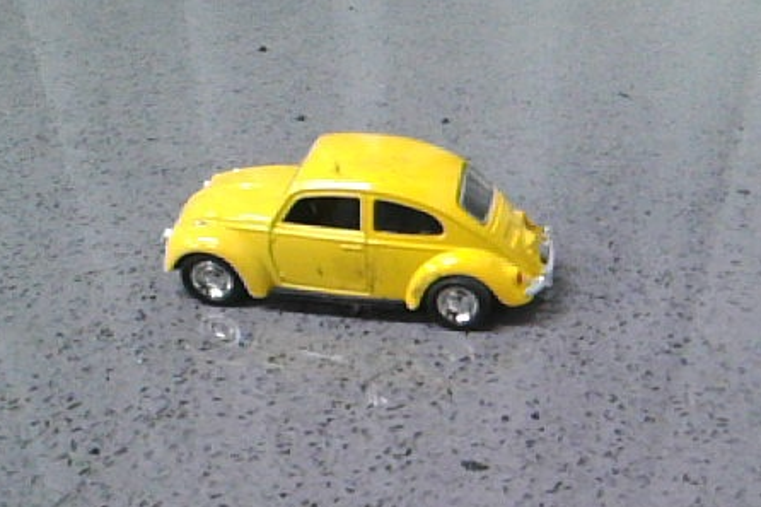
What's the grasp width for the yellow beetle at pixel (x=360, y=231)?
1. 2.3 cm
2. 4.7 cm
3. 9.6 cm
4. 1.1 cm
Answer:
2
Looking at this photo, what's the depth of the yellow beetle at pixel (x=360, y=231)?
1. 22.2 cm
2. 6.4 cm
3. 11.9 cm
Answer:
1
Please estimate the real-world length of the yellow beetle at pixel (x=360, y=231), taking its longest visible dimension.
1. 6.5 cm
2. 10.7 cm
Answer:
2
